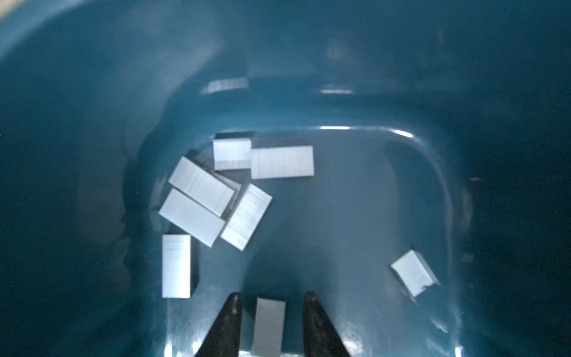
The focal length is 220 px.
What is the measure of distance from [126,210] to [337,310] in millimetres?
97

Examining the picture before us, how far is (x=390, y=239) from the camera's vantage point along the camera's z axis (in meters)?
0.10

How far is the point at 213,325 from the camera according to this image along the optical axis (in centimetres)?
7.3

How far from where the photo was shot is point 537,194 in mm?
77

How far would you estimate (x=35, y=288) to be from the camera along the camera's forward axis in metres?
0.06

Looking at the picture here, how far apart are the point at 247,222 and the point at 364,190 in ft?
0.18

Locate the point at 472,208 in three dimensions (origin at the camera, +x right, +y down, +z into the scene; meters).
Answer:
(0.077, 0.012, 0.098)

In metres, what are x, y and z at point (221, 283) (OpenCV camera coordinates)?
(-0.029, 0.045, 0.100)

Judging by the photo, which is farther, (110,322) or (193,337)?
(193,337)

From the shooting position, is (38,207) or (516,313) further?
(516,313)

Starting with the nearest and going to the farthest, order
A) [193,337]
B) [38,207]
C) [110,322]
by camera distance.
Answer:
[38,207], [110,322], [193,337]

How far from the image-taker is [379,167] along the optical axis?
0.337 ft

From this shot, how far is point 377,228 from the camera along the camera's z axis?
0.339 feet

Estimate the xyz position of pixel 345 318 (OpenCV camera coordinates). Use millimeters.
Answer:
(27, 59, 103)

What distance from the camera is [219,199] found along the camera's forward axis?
0.10 m

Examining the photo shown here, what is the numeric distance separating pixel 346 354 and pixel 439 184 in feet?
0.25

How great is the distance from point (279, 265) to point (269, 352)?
0.04 meters

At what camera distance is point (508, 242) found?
0.284 feet

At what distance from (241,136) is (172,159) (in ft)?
0.10

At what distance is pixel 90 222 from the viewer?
6.9 centimetres

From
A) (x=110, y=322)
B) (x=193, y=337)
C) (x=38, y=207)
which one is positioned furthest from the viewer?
(x=193, y=337)

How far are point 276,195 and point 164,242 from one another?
5.3cm
